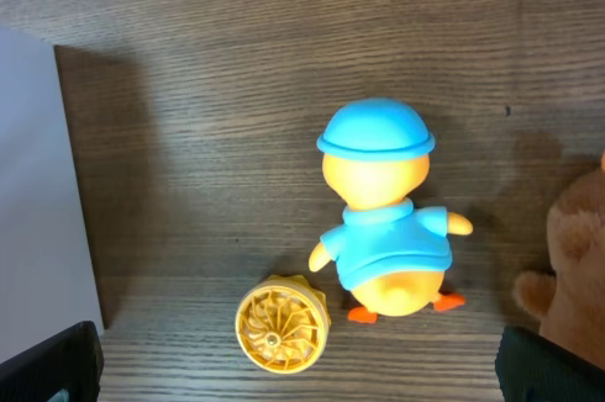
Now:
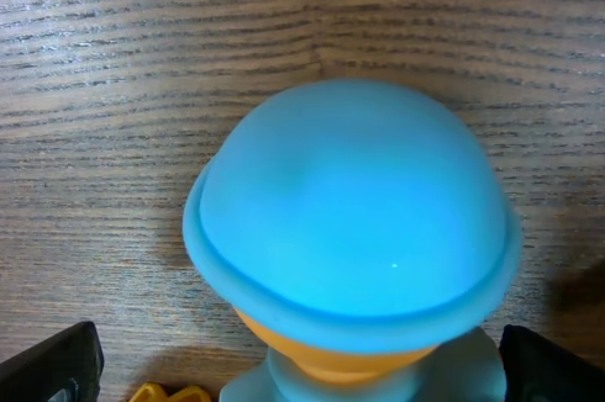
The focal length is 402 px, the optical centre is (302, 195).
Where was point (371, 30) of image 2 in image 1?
[390, 89]
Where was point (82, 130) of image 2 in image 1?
[266, 131]
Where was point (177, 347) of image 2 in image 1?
[293, 247]
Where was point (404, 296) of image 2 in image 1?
[399, 148]
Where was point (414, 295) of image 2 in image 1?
[402, 147]
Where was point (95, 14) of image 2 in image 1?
[281, 85]
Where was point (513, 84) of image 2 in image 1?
[448, 108]
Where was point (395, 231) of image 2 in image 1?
[395, 129]
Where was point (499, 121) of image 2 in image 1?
[445, 123]
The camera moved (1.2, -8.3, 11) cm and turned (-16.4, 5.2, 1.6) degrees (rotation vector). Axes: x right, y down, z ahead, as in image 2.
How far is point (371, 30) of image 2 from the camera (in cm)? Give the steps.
Match in image 1: (390, 89)
Lens distortion: small
With the camera's turn undone = (390, 89) rotated by (16.4, -5.2, -1.6) degrees = (356, -47)
Shift in y = -47 − 30 = -77 px
Pixels from centre = -47 − 195 = -242 px
Depth = (focal length × move down − pixels from centre × move ahead) / shift = (402 × (-8.3) − (-242) × 11) / (-77) = (-3336.6 − (-2662)) / (-77) = -674.6 / (-77) = 8.8 cm
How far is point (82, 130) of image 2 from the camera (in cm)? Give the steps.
Match in image 1: (266, 131)
Lens distortion: small
With the camera's turn undone = (266, 131) rotated by (16.4, -5.2, -1.6) degrees = (220, 4)
Shift in x = 220 − 82 = 138 px
Pixels from centre = 220 − 302 = -82 px
Depth = (focal length × move right − pixels from centre × move ahead) / shift = (402 × 1.2 − (-82) × 11) / 138 = (482.4 − (-902)) / 138 = 1384.4 / 138 = 10.0 cm
